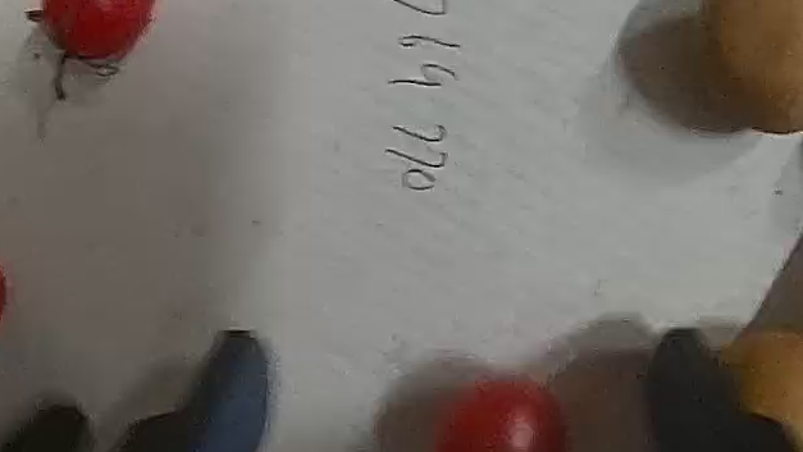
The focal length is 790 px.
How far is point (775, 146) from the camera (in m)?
0.124
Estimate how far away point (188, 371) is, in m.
0.142
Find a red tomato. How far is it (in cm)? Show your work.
Location: (500, 451)
Edge pixels: (434, 446), (566, 446)
Apparent size = 566 - 434 = 132 px
True size ~ 2.0 cm
Distance from the camera = focal length * true size / apparent size = 790 * 2.0 / 132 = 12.0 cm
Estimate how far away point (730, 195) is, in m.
0.125
